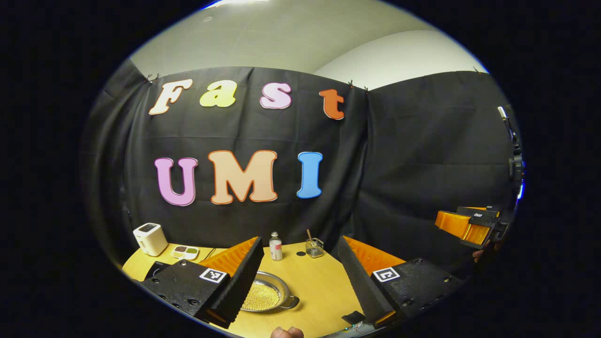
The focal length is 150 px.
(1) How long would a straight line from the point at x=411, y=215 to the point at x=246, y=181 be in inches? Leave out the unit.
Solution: 38.1
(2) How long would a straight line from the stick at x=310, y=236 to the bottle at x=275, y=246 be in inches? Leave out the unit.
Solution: 8.6
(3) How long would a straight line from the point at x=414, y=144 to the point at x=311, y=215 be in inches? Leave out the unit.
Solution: 31.2
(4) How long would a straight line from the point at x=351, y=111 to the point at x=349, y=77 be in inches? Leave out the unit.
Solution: 30.3
